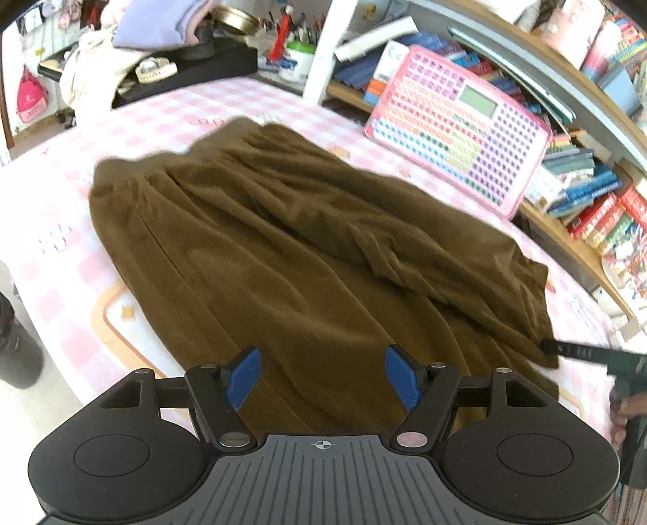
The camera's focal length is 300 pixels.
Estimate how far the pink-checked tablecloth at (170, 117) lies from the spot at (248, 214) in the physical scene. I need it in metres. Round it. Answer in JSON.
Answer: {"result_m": 0.29}
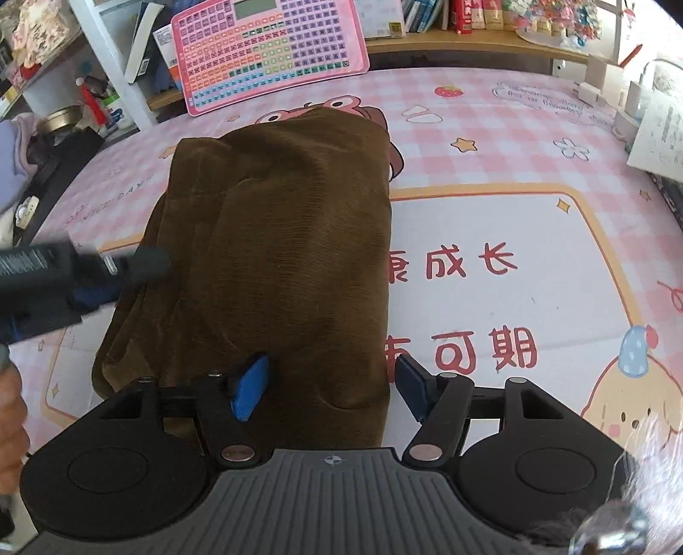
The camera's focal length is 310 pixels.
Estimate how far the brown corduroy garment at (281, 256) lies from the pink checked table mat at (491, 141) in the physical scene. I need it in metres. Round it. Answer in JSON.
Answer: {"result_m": 0.25}
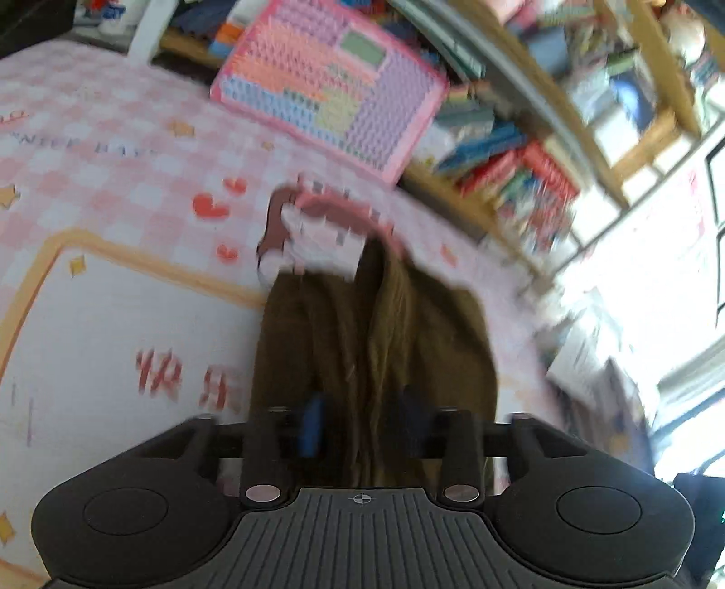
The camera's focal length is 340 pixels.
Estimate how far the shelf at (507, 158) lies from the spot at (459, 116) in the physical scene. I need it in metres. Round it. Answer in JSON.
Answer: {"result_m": 0.14}
